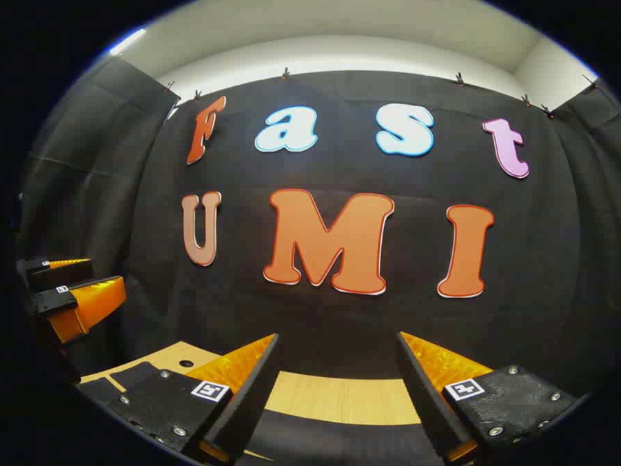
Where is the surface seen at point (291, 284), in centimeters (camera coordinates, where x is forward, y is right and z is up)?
(60.6, -5.6, -16.3)

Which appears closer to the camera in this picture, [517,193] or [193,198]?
[517,193]

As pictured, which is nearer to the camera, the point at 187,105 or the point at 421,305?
the point at 421,305

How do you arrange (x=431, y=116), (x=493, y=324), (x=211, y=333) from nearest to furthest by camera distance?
(x=493, y=324) → (x=431, y=116) → (x=211, y=333)

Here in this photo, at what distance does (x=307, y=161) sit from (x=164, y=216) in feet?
2.092

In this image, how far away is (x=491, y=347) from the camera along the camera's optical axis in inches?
18.07

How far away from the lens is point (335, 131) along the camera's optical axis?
633 millimetres

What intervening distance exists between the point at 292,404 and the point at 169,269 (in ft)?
2.285

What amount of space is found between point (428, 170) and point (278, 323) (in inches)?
26.61

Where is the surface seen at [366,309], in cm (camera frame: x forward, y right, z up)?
(55.3, 14.7, -23.4)

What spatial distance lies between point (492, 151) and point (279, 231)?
0.753m

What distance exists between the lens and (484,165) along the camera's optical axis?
0.508 metres

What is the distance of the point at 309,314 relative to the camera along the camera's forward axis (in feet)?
1.929

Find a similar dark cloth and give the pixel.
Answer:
(333, 444)

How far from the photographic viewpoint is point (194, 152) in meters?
0.795

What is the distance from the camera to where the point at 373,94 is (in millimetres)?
618

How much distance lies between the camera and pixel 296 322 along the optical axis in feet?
1.957

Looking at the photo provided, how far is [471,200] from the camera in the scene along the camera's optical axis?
0.513 metres
